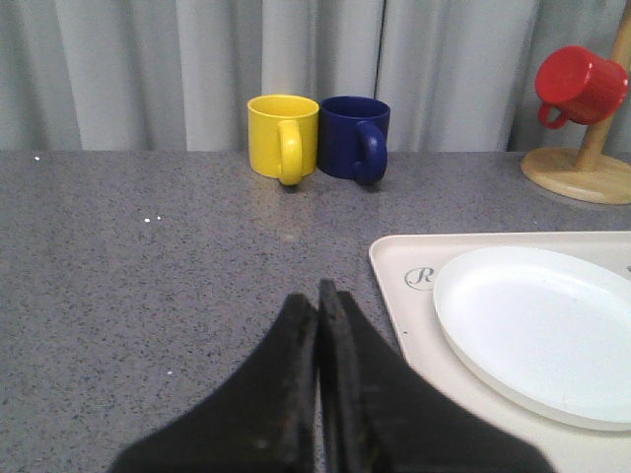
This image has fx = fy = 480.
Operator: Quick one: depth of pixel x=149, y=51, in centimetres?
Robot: Approximately 62.5 centimetres.
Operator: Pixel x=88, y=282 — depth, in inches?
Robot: Approximately 16.2 inches.
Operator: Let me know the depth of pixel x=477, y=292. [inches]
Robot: Approximately 16.4 inches.
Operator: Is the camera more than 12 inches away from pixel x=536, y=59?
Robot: Yep.
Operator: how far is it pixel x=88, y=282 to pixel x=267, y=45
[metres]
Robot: Approximately 0.357 metres.
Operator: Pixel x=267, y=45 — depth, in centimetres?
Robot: Approximately 60.7 centimetres.
